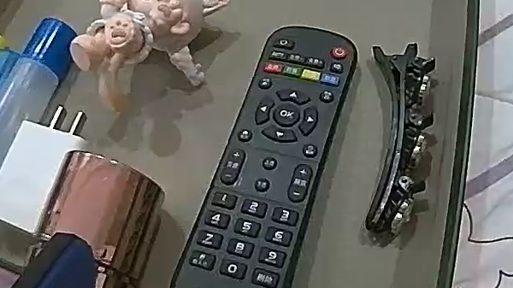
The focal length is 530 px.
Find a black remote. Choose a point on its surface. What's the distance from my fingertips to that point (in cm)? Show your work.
Where the fingertips would meet: pixel (316, 237), depth ≈ 12.9 cm
Black remote: pixel (232, 279), depth ≈ 19.0 cm
Forward = object depth - fingertip depth = 19.0 - 12.9 = 6.1 cm
Right of the fingertips ≈ -3.1 cm
Down from the fingertips ≈ 3.5 cm
Total distance = sqrt(forward^2 + right^2 + down^2) = sqrt(6.1^2 + (-3.1)^2 + 3.5^2) = 7.7 cm
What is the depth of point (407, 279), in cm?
20.5
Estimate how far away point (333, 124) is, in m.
0.233
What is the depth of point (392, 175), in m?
0.217
